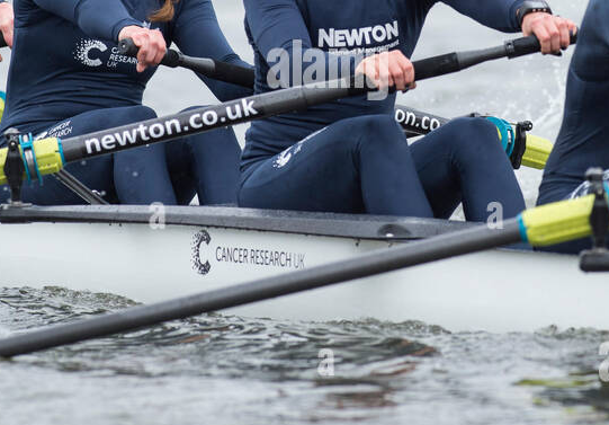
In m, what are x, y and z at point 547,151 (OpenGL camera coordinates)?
(0.89, 0.22, -14.70)

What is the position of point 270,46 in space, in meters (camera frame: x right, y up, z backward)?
(-0.11, 0.52, -12.48)

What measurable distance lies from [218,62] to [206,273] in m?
1.03

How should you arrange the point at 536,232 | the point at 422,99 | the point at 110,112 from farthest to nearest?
the point at 422,99 → the point at 110,112 → the point at 536,232

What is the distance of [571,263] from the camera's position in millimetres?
11947

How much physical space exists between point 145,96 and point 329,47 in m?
12.9

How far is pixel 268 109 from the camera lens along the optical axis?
12.5 meters

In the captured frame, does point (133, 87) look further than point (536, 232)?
Yes

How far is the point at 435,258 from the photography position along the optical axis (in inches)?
450

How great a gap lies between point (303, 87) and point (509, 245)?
3.13 ft

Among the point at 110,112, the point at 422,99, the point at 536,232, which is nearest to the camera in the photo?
the point at 536,232

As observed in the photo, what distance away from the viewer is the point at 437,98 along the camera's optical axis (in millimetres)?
25533

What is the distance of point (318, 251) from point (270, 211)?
0.46m

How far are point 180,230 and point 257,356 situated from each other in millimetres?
800

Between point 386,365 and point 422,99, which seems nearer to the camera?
point 386,365

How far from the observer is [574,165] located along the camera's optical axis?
12253 millimetres

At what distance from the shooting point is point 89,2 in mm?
13211

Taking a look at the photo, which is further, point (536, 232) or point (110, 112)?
point (110, 112)

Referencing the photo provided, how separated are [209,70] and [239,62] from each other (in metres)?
0.17

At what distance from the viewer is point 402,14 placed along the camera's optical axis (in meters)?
13.0

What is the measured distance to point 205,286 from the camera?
43.7 ft

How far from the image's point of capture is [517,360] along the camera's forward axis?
478 inches

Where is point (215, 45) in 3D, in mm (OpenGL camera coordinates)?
(-316, 592, -14219)
